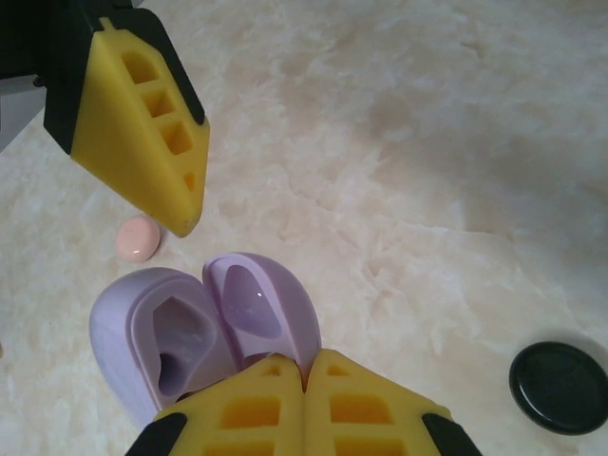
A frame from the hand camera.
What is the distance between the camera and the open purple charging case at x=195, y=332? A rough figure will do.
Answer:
Approx. 0.09 m.
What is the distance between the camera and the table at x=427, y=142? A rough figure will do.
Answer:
Approx. 0.31 m.
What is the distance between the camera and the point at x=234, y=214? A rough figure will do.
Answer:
Approx. 0.36 m.
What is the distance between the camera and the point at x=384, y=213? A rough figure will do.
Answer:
Approx. 0.30 m.
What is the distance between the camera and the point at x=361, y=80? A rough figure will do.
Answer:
Approx. 0.36 m.
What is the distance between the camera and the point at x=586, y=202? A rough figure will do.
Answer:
Approx. 0.25 m.
